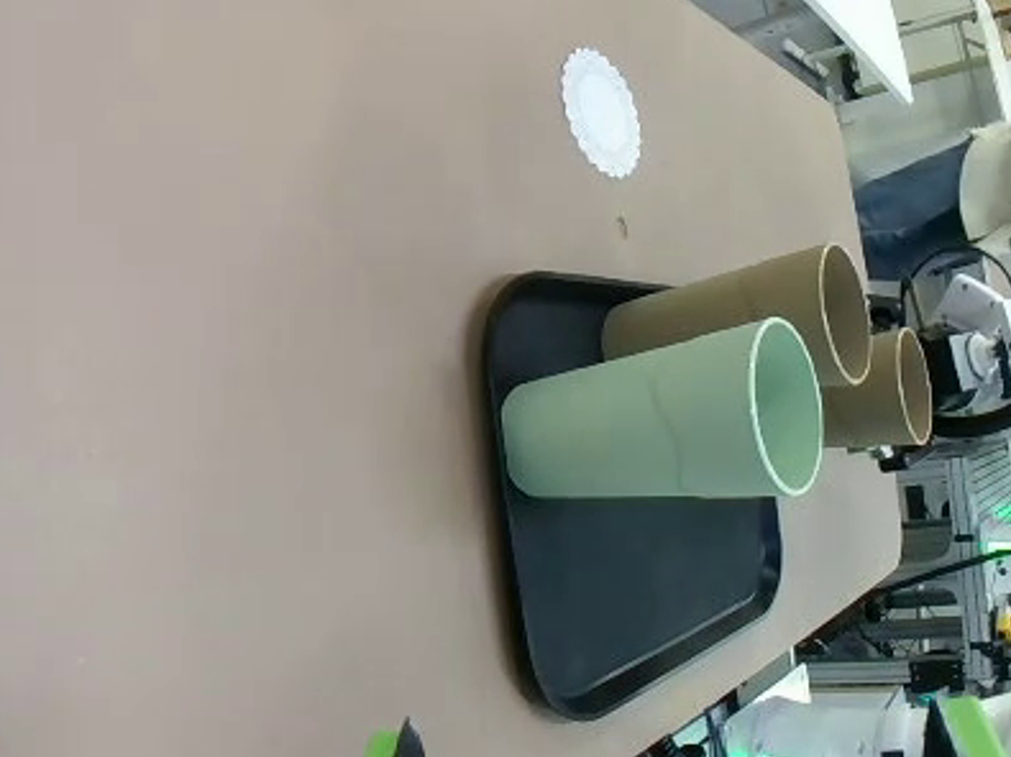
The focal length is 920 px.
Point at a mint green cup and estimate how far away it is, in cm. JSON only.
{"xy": [710, 415], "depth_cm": 42.0}
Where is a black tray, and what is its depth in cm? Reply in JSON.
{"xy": [630, 586], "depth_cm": 59.1}
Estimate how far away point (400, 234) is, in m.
0.457
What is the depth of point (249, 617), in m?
0.352
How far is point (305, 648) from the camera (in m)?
0.373
